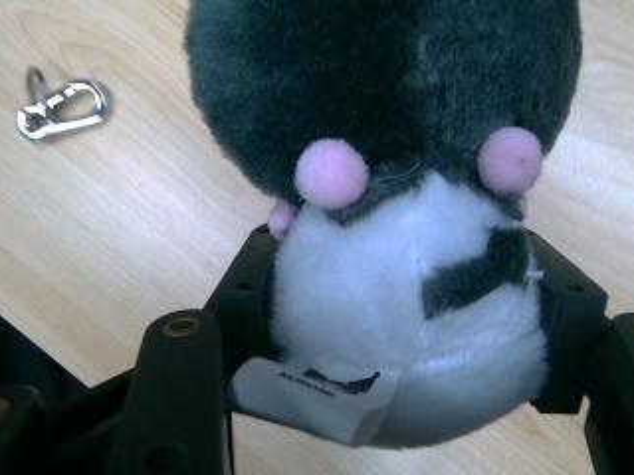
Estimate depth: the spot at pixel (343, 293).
about 7.3 centimeters
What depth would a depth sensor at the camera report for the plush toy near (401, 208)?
about 6.7 centimeters
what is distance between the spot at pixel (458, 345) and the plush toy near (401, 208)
about 2.5 centimeters
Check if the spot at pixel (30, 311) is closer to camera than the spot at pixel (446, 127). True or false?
false
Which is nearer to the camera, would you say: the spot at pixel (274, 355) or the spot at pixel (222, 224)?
the spot at pixel (274, 355)
